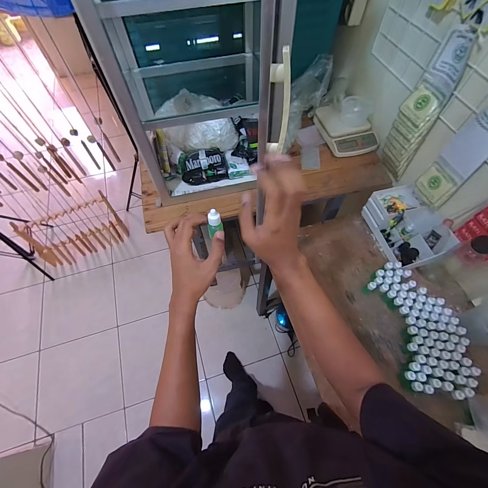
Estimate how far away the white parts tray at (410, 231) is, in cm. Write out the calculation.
Endpoints: (383, 189), (431, 262)
Actual size ~ 25.8 cm
Size in pixels = sqrt((431 - 383)**2 + (262 - 189)**2) = 87 px
Focal length ~ 260 px
Depth = focal length * actual size / size in pixels = 260 * 25.8 / 87 = 77.1 cm
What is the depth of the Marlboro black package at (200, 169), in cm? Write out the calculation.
Endpoints: (180, 171), (227, 162)
Actual size ~ 13.8 cm
Size in pixels = sqrt((227 - 180)**2 + (171 - 162)**2) = 48 px
Depth = focal length * actual size / size in pixels = 260 * 13.8 / 48 = 74.8 cm
